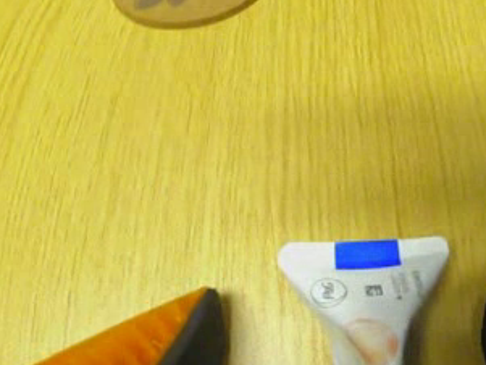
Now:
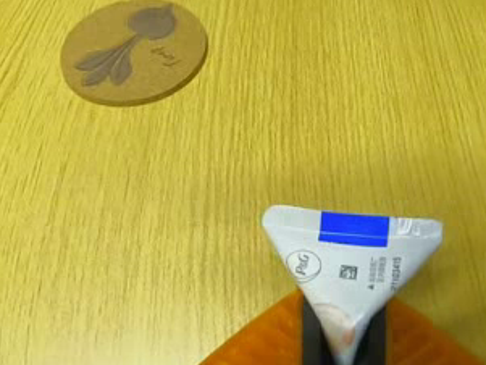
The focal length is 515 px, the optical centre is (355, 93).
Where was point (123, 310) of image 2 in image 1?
[186, 262]
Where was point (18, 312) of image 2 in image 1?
[57, 270]
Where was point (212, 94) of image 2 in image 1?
[285, 11]
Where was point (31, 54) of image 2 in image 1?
out of view
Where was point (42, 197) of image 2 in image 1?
[89, 134]
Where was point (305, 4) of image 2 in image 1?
out of view
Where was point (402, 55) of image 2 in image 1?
out of view
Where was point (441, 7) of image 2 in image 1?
out of view
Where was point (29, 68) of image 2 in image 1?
out of view
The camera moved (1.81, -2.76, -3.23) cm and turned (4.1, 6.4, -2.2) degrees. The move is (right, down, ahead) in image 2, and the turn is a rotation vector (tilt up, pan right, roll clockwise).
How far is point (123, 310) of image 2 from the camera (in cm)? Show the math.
In image 1: (186, 262)
Lens distortion: too large to triangulate
Depth by eye ≈ 17.6 cm
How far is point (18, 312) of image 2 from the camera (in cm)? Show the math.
In image 1: (57, 270)
Lens distortion: too large to triangulate
Depth by eye ≈ 16.4 cm
